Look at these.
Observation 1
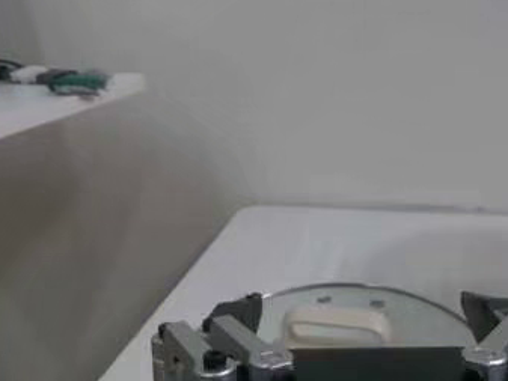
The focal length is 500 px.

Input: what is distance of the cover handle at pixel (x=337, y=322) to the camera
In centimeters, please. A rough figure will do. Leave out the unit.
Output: 37
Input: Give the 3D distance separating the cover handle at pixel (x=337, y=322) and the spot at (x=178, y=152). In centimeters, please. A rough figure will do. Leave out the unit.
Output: 48
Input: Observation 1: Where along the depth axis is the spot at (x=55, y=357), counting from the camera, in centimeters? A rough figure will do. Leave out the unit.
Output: 103
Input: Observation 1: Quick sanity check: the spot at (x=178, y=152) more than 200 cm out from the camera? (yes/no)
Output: no
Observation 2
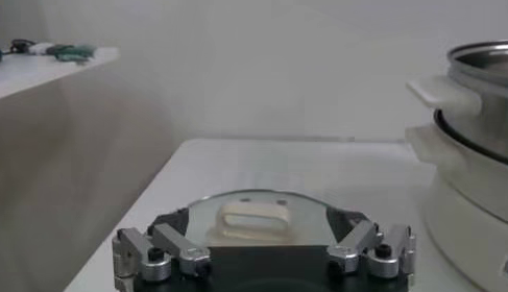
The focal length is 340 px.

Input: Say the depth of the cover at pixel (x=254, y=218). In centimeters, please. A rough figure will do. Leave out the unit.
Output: 40
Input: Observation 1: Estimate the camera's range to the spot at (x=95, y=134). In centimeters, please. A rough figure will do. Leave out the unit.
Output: 81
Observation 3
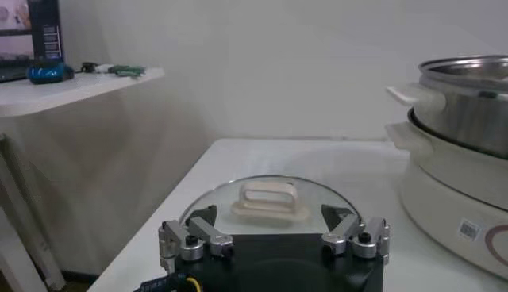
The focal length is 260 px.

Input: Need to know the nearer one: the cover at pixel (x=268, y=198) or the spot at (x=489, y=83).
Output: spot at (x=489, y=83)
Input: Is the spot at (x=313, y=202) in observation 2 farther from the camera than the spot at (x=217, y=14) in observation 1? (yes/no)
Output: no
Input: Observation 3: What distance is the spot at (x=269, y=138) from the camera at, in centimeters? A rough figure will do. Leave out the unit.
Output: 73
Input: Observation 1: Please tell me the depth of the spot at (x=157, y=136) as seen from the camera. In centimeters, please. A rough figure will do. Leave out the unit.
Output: 78
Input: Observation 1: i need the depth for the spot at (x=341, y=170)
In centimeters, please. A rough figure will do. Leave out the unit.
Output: 71
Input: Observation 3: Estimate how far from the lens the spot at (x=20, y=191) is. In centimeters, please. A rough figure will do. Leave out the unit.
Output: 101
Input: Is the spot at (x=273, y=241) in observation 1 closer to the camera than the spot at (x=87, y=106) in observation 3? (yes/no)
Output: yes
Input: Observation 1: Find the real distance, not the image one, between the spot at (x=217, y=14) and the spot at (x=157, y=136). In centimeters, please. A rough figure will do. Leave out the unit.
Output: 21
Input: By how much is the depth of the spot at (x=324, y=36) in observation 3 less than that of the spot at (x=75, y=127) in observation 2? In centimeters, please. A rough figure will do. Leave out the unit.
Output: 19
